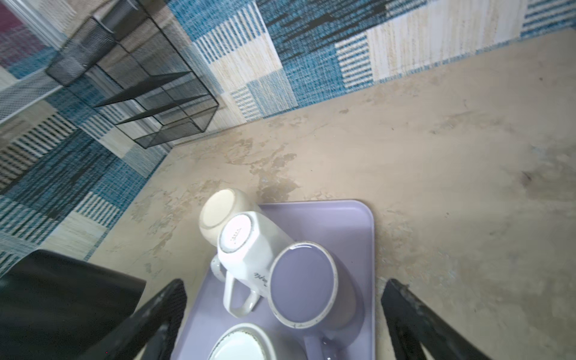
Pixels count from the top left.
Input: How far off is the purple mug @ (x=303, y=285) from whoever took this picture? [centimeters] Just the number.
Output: 19.1
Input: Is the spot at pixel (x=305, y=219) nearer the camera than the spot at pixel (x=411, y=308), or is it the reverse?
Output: spot at pixel (x=411, y=308)
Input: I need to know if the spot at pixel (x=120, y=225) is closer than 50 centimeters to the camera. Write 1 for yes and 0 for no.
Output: 0
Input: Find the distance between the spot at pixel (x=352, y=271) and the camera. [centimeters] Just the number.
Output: 25.9
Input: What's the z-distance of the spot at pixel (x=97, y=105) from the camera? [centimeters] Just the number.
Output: 63.6
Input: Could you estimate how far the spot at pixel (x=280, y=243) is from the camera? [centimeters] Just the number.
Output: 24.3
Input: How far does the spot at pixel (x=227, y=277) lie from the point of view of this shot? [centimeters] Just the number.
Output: 24.1
